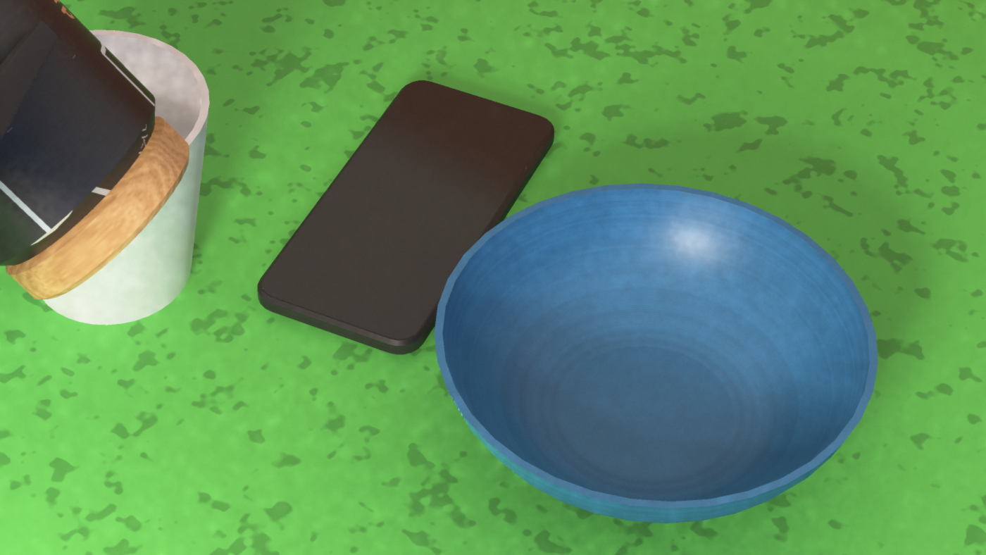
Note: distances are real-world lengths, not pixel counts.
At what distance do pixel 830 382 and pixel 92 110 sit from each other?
0.32 meters

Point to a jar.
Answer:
(78, 157)

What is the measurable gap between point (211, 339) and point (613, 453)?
0.17 m

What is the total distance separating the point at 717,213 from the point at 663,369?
0.07m

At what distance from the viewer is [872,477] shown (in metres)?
0.81

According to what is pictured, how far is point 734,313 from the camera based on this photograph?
852mm

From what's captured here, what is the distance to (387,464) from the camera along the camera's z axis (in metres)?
0.81

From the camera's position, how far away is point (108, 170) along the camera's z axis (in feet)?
2.07

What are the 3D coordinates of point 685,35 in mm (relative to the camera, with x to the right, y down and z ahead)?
(88, -110, 993)

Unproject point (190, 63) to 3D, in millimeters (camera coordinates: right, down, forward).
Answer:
(-116, -83, 837)

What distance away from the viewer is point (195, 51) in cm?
97.7

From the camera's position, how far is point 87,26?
0.99 m

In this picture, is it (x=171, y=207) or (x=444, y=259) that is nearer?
(x=171, y=207)

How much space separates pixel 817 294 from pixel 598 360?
88mm

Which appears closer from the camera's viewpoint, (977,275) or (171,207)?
(171,207)

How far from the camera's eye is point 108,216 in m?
0.64

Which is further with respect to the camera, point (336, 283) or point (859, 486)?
point (336, 283)

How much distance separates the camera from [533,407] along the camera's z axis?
826mm
